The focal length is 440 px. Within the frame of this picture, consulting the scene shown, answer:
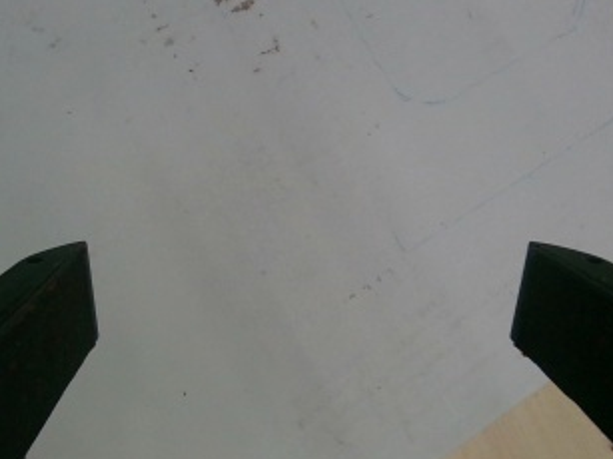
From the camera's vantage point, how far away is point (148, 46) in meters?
0.260

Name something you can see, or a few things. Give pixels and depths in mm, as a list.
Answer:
- sheet (236, 192): 264 mm

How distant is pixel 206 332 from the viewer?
25.1 cm

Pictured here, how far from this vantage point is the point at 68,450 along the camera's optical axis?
22.7 cm

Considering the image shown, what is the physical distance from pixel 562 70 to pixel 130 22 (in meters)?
0.300

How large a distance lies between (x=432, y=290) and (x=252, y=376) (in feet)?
0.415

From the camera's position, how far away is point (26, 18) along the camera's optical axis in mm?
243

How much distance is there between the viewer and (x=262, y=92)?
0.274m

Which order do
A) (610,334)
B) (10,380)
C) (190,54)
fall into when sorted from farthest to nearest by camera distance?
1. (190,54)
2. (610,334)
3. (10,380)

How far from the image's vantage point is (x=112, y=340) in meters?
0.238

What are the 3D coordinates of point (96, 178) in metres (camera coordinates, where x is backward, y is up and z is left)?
(-0.245, 0.030, 0.124)

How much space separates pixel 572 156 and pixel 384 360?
19.7 cm

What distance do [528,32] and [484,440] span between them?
11.09 inches

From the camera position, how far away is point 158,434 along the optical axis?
0.785 ft

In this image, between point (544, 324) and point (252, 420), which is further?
point (252, 420)

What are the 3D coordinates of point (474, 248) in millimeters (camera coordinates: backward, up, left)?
(-299, -13, -109)

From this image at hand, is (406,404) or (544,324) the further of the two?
(406,404)

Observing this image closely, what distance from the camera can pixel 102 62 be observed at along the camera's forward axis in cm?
25.2
